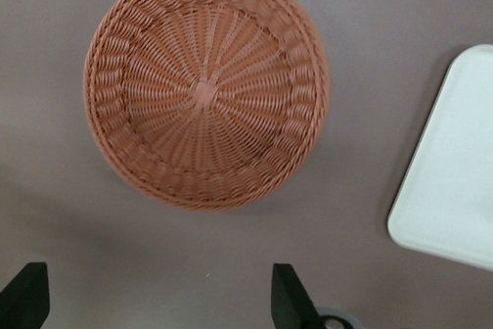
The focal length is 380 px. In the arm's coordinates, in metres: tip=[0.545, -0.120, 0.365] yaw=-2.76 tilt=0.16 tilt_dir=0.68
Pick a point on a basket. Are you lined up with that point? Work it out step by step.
Basket: at (206, 84)
Spot straight below the gripper: (221, 131)
Gap right in the image ≈ -0.018 m
Gap up in the image ≈ 0.060 m
Image right, in the arm's axes = (cos(yaw), sin(yaw)) = (cos(-2.76), sin(-2.76)) = (-0.928, -0.372)
Image up, in the arm's axes = (-sin(yaw), cos(yaw)) = (0.372, -0.928)
Move = gap right × image right + gap up × image up = -0.018 × (-0.928, -0.372) + 0.060 × (0.372, -0.928) = (0.039, -0.049) m
Target = tip + move = (0.545, -0.120) + (0.039, -0.049) = (0.584, -0.169) m
Distance to move = √(0.039² + (-0.049)²) = 0.063 m
Lined up (within 0.02 m)? 0.063 ≥ 0.02, so no
